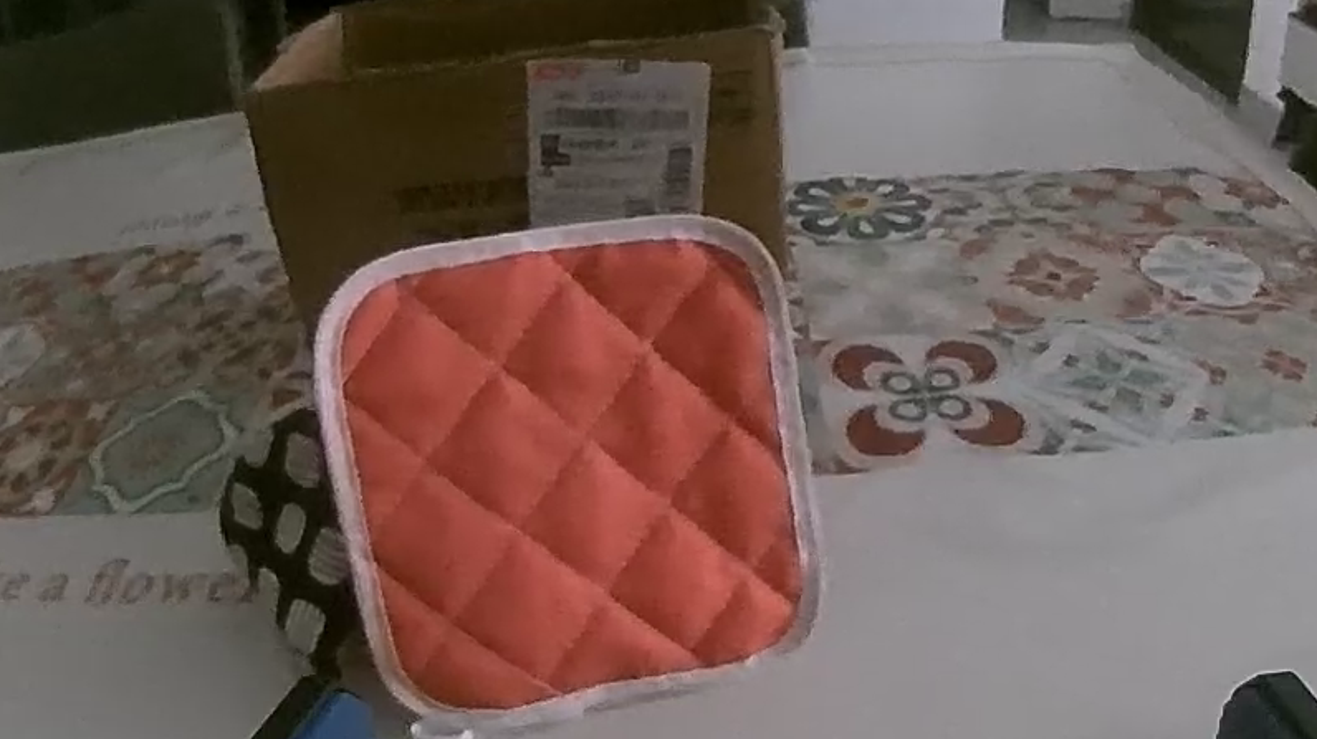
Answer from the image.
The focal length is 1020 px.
**Assuming the orange quilted potholder stays put, should the cardboard box at pixel column 387, row 129 be carried down or up in the picture to reach it?**
Down

**From this view, does the orange quilted potholder appear narrower than 9.2 centimetres? Answer yes or no.**
No

**Tell me which way the cardboard box at pixel column 387, row 129 should move sideways to be centred in the frame.**
Right

